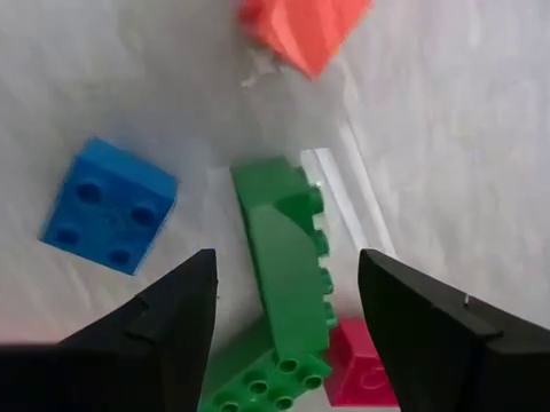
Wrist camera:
Query: the red block at (x=353, y=365) further than 9 cm from cam
Result: Yep.
Query: From the camera, how far is the small blue block at (x=108, y=205) in cm? Reply in plain English.
Result: The small blue block at (x=108, y=205) has a depth from the camera of 11.0 cm.
Query: How much distance separates the camera from the long green block at (x=281, y=269) in cm? Reply in plain English.
Result: The camera is separated from the long green block at (x=281, y=269) by 11.8 cm.
Query: The orange-red block at (x=299, y=28) is how far from the camera in cm? Reply in plain English.
Result: The z-distance from the camera to the orange-red block at (x=299, y=28) is 9.0 cm.
Query: Find out if the spot at pixel (x=398, y=390) is farther than 4 cm from the camera
Result: Yep.
Query: What's the z-distance of the spot at pixel (x=181, y=348) from the camera in cm? Reply in plain English.
Result: The depth at the spot at pixel (x=181, y=348) is 7.4 cm.
Query: Who's closer to the camera, the spot at pixel (x=328, y=23) or the spot at pixel (x=320, y=325)? Reply in plain English.
Result: Of the spot at pixel (x=328, y=23) and the spot at pixel (x=320, y=325), nearest the camera position is the spot at pixel (x=328, y=23).
Query: Depth reading at the spot at pixel (x=151, y=279) in cm? Reply in plain English.
Result: The depth at the spot at pixel (x=151, y=279) is 14.9 cm.
